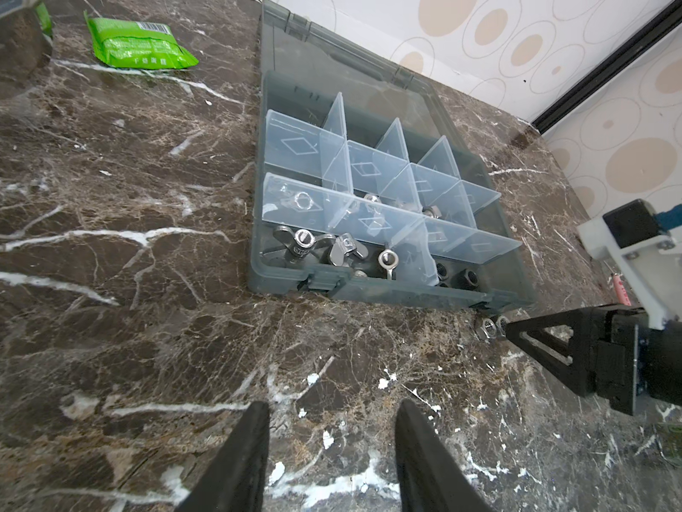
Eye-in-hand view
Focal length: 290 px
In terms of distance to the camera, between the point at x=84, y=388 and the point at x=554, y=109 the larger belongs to the point at x=554, y=109.
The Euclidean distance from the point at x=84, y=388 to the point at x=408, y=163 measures 30 cm.
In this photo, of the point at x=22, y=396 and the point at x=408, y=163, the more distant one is the point at x=408, y=163.
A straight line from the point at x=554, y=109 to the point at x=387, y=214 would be 75 cm long.
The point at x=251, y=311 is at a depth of 22 cm.
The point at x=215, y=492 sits 6 cm from the camera.
